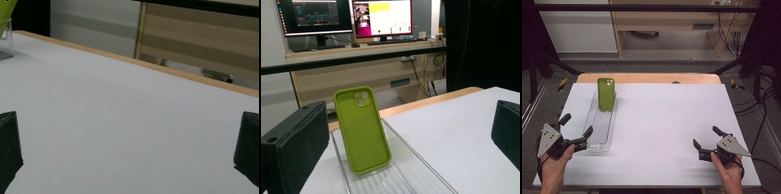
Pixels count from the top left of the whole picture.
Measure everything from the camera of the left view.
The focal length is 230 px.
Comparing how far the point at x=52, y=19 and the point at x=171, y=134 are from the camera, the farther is the point at x=52, y=19.
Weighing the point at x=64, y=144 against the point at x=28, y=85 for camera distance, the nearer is the point at x=64, y=144.
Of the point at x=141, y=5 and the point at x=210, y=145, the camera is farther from the point at x=141, y=5.
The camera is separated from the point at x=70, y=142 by 24 cm.
